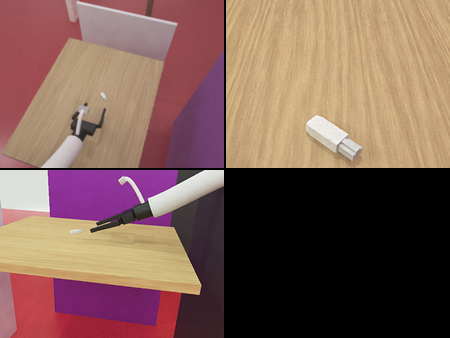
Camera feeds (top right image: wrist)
1. Please tell me the depth of pixel (239,79) as seen from the camera.
0.316 meters
2. Please tell me the depth of the plug at (332,137) as seen from the camera.
0.248 meters
3. Please tell me the depth of pixel (441,17) as seen from the camera.
0.450 meters
4. Please tell me the depth of pixel (381,22) as seen from the camera.
0.427 meters
5. Please tell me the depth of pixel (436,108) as seen from the camera.
0.301 meters
6. Please tell me the depth of pixel (296,152) as seen from the camera.
0.250 meters
7. Which of pixel (400,22) and pixel (235,144) is at the front, depth-wise?
pixel (235,144)
8. Between pixel (436,108) and the plug at (332,137), how far is it?
0.114 meters
